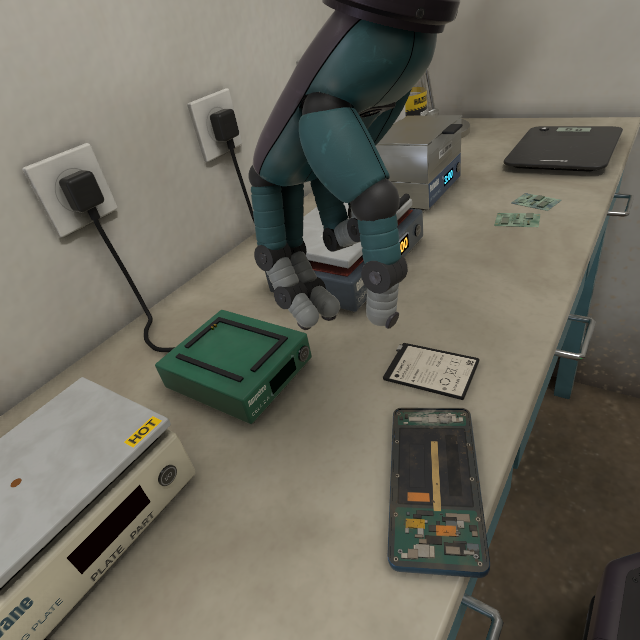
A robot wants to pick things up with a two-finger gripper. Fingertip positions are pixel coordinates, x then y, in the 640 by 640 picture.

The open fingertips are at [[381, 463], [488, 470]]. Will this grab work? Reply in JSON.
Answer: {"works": true}

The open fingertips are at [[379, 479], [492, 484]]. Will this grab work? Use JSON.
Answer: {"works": true}

